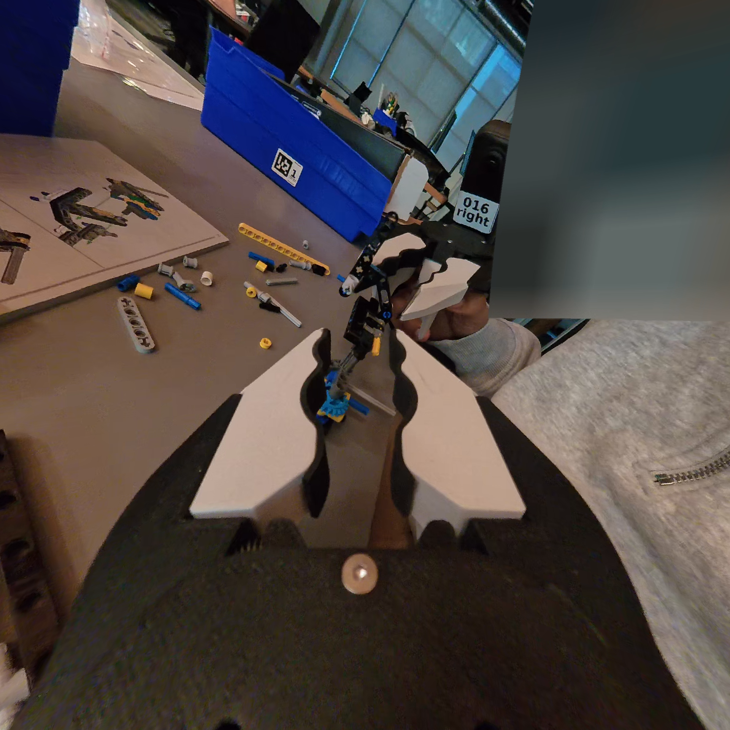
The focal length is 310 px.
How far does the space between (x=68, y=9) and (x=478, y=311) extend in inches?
13.32

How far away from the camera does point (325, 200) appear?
0.443m

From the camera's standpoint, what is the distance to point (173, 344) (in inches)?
6.87

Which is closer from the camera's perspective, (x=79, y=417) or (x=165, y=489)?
(x=165, y=489)

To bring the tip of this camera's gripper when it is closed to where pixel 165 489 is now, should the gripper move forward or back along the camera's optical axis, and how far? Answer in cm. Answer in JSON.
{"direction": "back", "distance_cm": 8.6}

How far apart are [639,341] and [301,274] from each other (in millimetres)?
298

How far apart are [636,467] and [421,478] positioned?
18.2 centimetres

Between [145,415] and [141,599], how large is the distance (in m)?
0.114

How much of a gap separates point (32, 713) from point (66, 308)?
6.74 inches

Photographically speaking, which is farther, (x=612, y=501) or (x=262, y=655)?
(x=612, y=501)

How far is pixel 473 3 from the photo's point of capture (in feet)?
14.054

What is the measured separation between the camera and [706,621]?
0.414 ft

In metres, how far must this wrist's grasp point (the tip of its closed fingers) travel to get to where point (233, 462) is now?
0.093

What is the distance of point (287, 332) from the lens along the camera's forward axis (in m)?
0.243

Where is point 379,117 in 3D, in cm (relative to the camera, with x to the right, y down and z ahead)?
(9.5, -165.0, 204.0)

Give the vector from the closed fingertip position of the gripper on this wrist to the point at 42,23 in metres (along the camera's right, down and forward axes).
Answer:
(-0.184, -0.181, 0.022)

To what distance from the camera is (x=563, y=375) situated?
26.2cm

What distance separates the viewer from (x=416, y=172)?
453 millimetres

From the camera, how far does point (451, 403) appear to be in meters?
0.092

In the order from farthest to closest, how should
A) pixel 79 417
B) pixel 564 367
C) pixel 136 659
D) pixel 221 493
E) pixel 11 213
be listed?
pixel 564 367, pixel 11 213, pixel 79 417, pixel 221 493, pixel 136 659

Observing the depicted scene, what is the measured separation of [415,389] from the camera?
98 millimetres

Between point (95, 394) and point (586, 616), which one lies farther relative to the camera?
point (95, 394)

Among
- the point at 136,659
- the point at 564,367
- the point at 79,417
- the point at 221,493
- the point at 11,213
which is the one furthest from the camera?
the point at 564,367

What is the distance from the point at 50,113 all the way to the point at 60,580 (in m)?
0.293

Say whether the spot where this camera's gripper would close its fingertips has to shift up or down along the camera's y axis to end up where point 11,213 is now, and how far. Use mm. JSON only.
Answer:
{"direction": "up", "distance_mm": 67}

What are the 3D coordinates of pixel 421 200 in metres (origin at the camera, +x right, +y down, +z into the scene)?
(0.359, -1.038, 1.934)

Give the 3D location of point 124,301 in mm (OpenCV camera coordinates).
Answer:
(-137, -36, 174)
